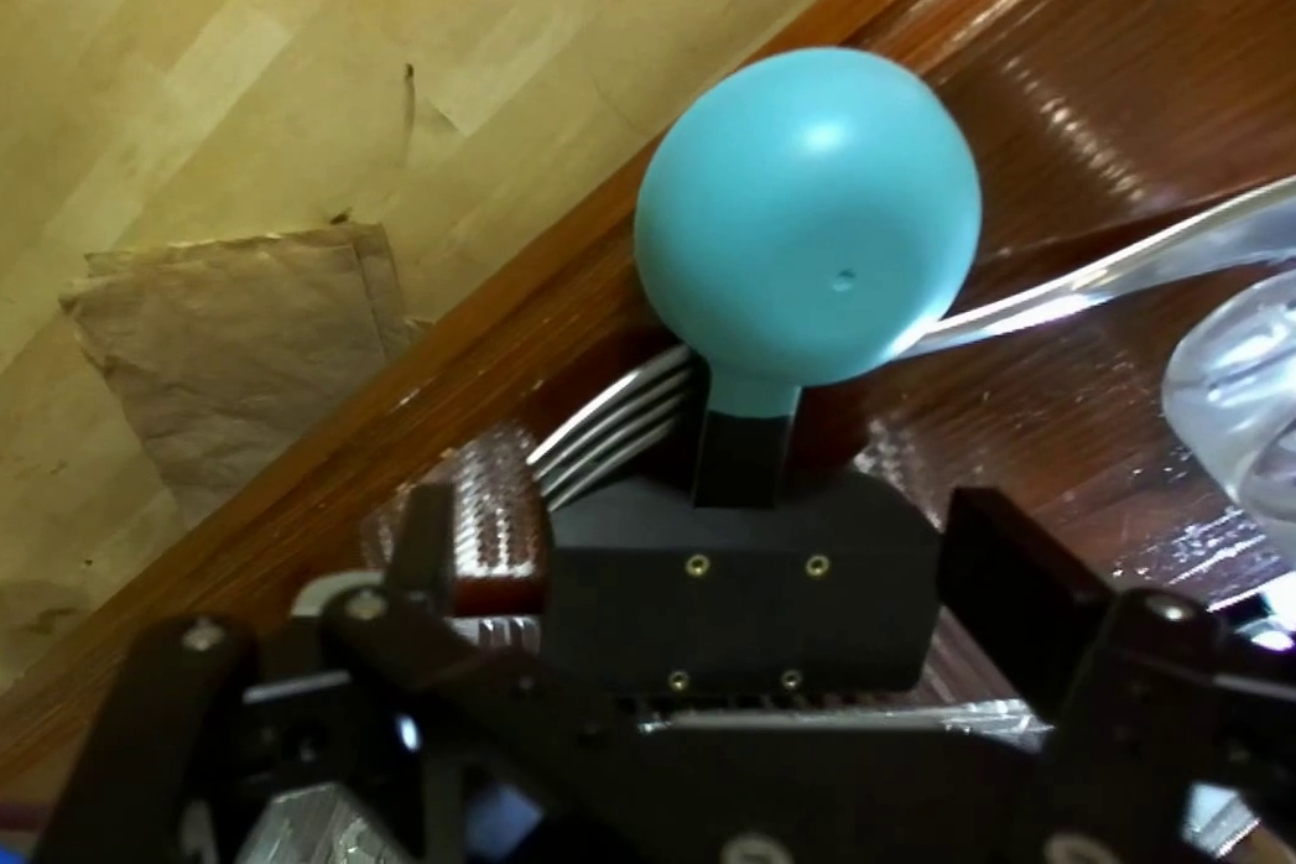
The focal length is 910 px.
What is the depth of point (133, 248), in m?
0.377
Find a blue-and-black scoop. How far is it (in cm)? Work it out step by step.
Location: (797, 251)
Edge pixels: (663, 137), (889, 359)
Size in the image = √((889 − 663)² + (359 − 137)²) = 317 px
Actual size ≈ 6.6 cm
Distance = focal length × actual size / size in the image = 910 × 6.6 / 317 = 18.9 cm
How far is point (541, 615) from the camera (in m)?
0.220
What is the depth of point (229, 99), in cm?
33.8
